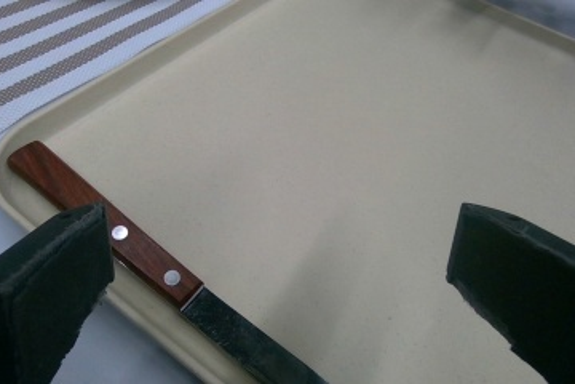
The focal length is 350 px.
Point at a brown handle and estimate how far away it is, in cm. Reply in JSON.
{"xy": [34, 162], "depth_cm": 14.5}
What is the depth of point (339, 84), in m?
0.23
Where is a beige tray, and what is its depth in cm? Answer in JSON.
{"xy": [293, 140], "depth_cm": 19.1}
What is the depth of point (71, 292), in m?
0.07
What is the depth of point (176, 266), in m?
0.13
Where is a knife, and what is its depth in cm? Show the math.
Position in the image: (269, 362)
Edge pixels: (152, 287), (175, 259)
Apparent span = sqrt((175 - 152)**2 + (287 - 259)**2) = 36 px
Actual span ~ 1.3 cm
Depth = focal length * actual span / apparent span = 350 * 1.3 / 36 = 12.6 cm
